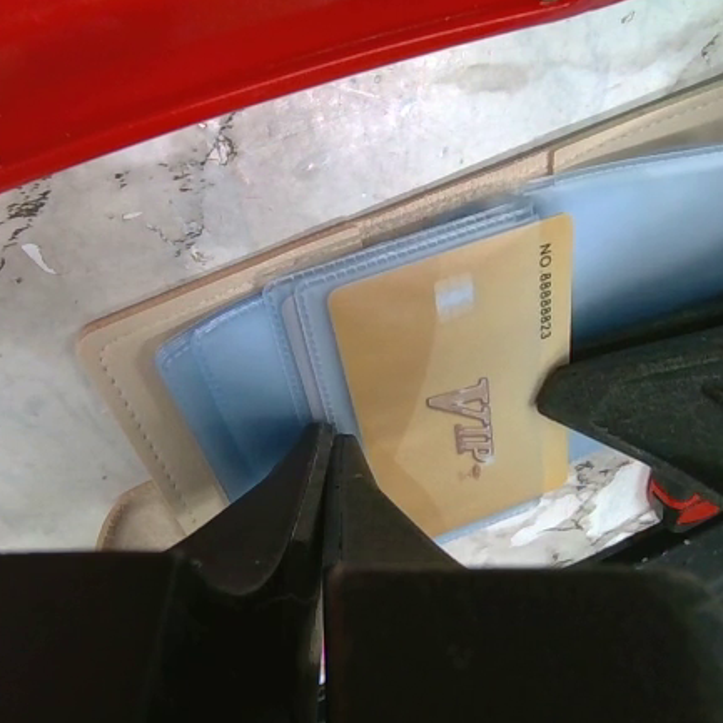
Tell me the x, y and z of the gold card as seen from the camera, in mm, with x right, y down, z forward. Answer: [21, -6, 143]
